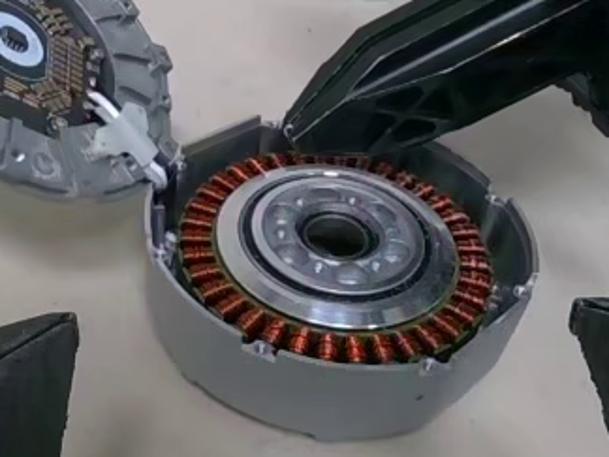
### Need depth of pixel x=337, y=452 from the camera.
about 15.6 centimetres

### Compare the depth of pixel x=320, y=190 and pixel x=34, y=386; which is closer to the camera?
pixel x=34, y=386

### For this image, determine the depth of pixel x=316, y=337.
about 15.2 centimetres

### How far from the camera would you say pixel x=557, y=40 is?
about 16.5 centimetres

